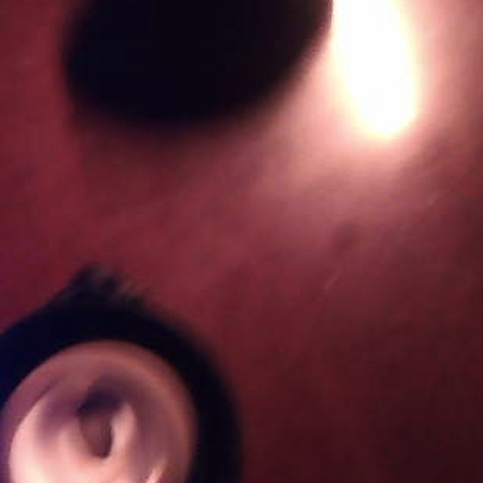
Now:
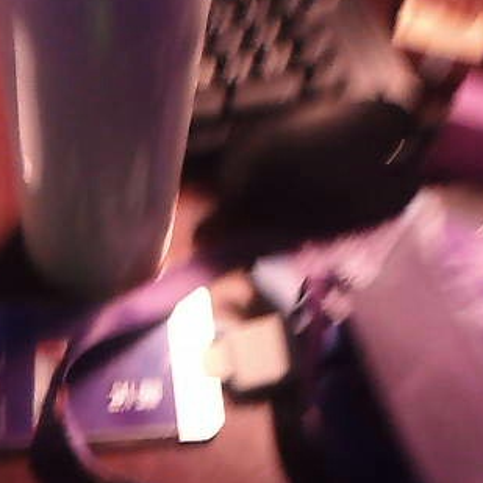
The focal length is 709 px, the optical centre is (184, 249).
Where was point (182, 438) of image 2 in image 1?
out of view
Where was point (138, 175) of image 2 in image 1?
out of view
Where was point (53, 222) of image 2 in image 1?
out of view
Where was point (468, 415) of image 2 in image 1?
out of view
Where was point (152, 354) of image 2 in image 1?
out of view
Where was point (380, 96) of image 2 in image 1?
out of view
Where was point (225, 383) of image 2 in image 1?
out of view
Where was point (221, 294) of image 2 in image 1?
out of view
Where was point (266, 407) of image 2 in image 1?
out of view
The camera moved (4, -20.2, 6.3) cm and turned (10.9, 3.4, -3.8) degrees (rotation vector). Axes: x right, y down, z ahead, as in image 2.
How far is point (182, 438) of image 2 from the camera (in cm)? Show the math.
In image 1: out of view, so can't triangulate
Depth by eye ≈ 27.3 cm
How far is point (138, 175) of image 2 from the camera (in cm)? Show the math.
In image 1: out of view, so can't triangulate
Depth by eye ≈ 24.7 cm
